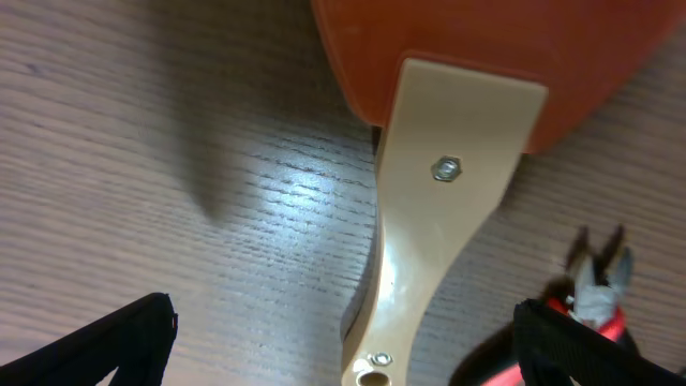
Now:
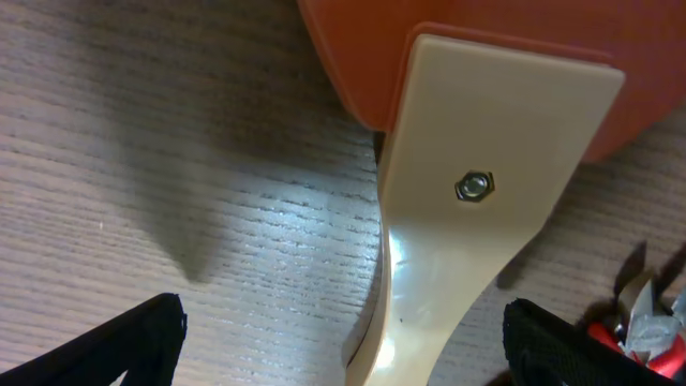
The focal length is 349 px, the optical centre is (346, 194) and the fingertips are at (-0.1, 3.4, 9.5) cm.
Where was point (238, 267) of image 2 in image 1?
[257, 243]
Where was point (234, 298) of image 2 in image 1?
[250, 272]
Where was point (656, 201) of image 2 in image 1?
[592, 191]
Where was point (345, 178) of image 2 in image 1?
[349, 167]
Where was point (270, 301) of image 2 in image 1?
[281, 275]
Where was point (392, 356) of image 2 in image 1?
[381, 325]
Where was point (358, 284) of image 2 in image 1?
[356, 260]
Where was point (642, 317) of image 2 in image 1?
[585, 288]
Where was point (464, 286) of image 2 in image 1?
[438, 262]
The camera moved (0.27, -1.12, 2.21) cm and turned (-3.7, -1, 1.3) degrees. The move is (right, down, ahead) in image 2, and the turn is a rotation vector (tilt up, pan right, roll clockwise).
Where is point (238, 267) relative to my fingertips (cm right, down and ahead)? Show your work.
In image 1: (257, 243)
Lens distortion: small
Corrected for the turn = (257, 243) rotated by (3.7, 1, -1.3) degrees = (265, 222)
Shift in y = 222 - 267 = -45 px
Pixels from centre = 222 - 194 = 28 px
Depth = (focal length * move down - pixels from centre * move ahead) / shift = (349 * (-1.12) - 28 * 2.21) / (-45) = (-390.88 - 61.88) / (-45) = -452.76 / (-45) = 10.1 cm
Right of the camera = (x - centre x) * depth / focal length = (238 - 346) * 10.1 / 349 = -3.1 cm
Down from the camera = (y - centre y) * depth / focal length = (267 - 194) * 10.1 / 349 = 2.1 cm
From the fingertips = (right, down, depth) - fingertips = (-3.1, 2.1, 10.1) - (-0.1, 3.4, 9.5) = (-3.0, -1.3, 0.6) cm
Would closing now pinch that exact spot? maybe
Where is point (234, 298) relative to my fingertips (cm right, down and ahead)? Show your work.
In image 1: (250, 272)
Lens distortion: small
Corrected for the turn = (250, 272) rotated by (3.7, 1, -1.3) degrees = (259, 250)
Shift in y = 250 - 298 = -48 px
Pixels from centre = 250 - 194 = 56 px
Depth = (focal length * move down - pixels from centre * move ahead) / shift = (349 * (-1.12) - 56 * 2.21) / (-48) = (-390.88 - 123.76) / (-48) = -514.64 / (-48) = 10.7 cm
Right of the camera = (x - centre x) * depth / focal length = (234 - 346) * 10.7 / 349 = -3.4 cm
Down from the camera = (y - centre y) * depth / focal length = (298 - 194) * 10.7 / 349 = 3.2 cm
From the fingertips = (right, down, depth) - fingertips = (-3.4, 3.2, 10.7) - (-0.1, 3.4, 9.5) = (-3.3, -0.2, 1.2) cm
Would closing now pinch that exact spot? maybe
